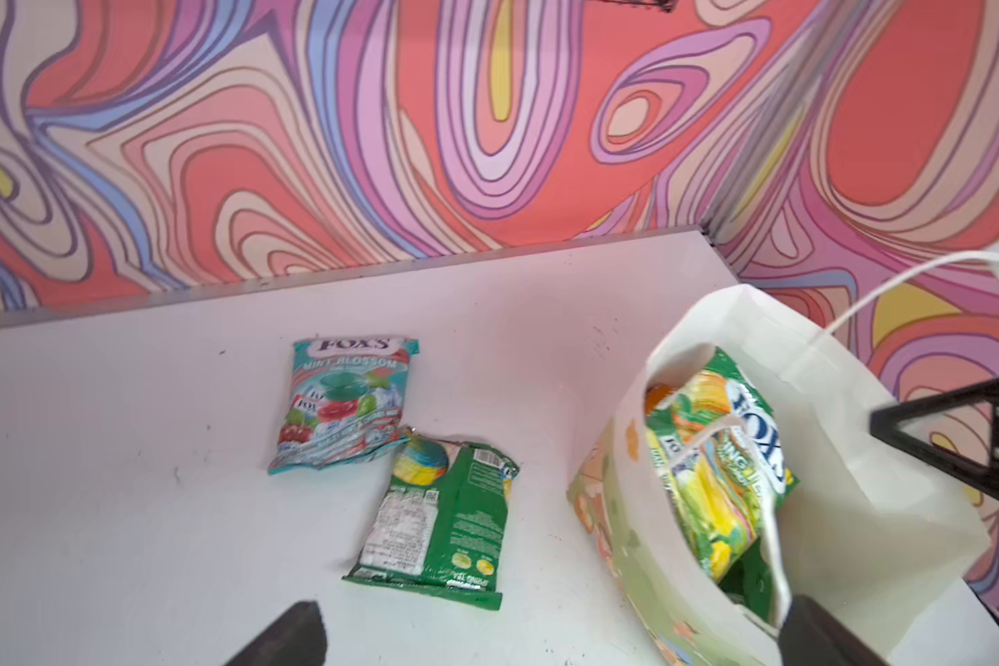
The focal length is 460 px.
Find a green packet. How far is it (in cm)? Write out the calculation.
Position in the image: (438, 531)
Edge pixels: (379, 505), (504, 530)
Span in the image = sqrt((504 - 379)^2 + (530 - 505)^2) = 127 px
Real span ≈ 12.0 cm
Distance = focal length * real span / span in the image = 460 * 12.0 / 127 = 43.5 cm
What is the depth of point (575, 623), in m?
0.445
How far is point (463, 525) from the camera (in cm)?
43.5
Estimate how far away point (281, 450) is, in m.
0.448
